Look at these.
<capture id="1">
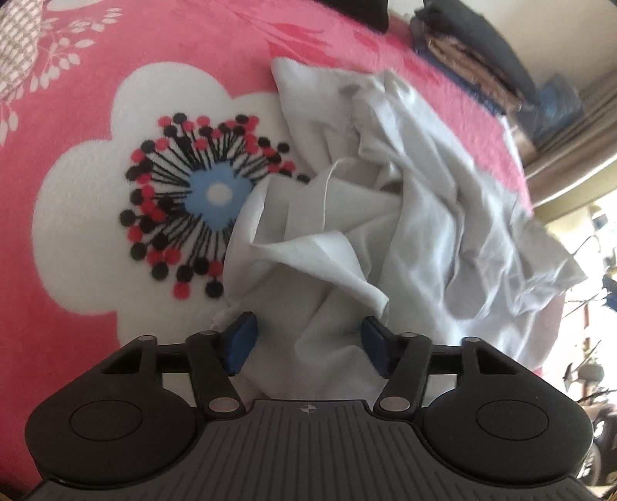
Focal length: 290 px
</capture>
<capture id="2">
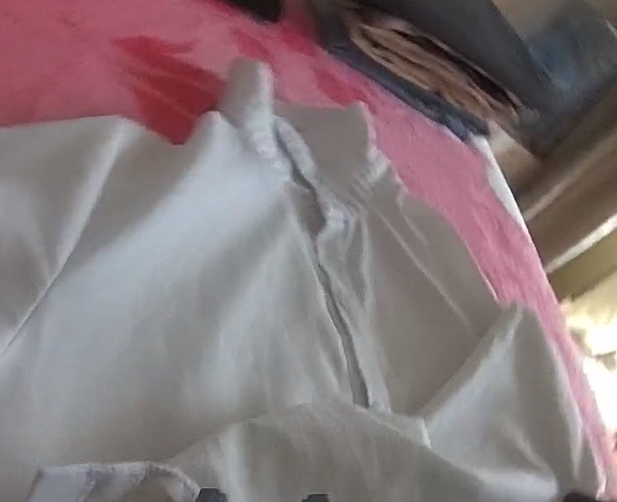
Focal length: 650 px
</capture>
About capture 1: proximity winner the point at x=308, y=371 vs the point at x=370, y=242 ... The point at x=308, y=371
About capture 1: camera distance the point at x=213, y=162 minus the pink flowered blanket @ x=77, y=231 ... 5 cm
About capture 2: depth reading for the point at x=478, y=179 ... 67 cm
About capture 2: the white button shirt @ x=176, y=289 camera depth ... 28 cm
